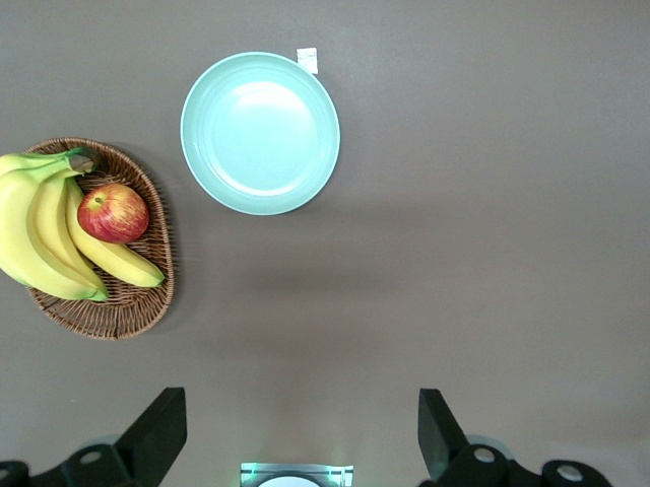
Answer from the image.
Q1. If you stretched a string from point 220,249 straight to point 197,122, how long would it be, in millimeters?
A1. Straight line: 173 mm.

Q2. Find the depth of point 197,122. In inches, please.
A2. Approximately 19.5 in.

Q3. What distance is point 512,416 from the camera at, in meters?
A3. Its depth is about 0.656 m.

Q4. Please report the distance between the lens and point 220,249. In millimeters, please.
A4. The depth is 559 mm.

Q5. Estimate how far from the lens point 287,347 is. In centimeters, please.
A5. Estimated at 60.8 cm.

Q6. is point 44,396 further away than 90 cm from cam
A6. No

